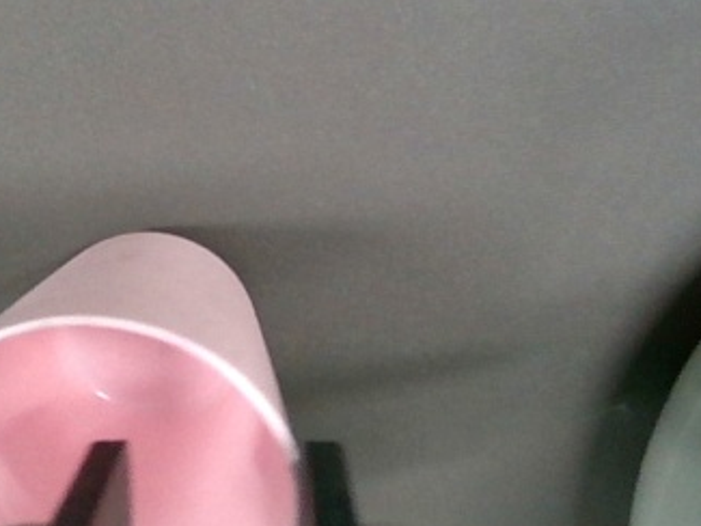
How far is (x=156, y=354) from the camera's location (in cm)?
21.6

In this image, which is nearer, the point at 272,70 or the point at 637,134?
the point at 272,70

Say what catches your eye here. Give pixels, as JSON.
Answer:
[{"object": "cup", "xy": [147, 337]}]

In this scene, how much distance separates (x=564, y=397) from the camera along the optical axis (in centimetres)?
25.2

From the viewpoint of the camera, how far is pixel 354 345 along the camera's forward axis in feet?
0.77

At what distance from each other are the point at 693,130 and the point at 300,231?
109 millimetres

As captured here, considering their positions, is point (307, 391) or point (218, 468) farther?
point (307, 391)

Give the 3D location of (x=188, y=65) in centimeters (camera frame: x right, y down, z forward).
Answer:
(-4.1, -5.0, 20.5)

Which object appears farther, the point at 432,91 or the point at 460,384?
the point at 460,384

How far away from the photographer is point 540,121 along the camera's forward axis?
0.740 ft

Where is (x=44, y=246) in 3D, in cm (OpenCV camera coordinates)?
(-8.0, -0.4, 21.2)

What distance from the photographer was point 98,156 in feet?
0.68

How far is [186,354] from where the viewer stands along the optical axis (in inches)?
8.57

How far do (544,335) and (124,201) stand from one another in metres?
0.12

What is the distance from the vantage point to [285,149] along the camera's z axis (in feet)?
0.71

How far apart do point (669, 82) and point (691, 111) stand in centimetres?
1.0

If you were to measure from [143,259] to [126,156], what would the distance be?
3.7 cm

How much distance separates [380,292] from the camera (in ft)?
0.76
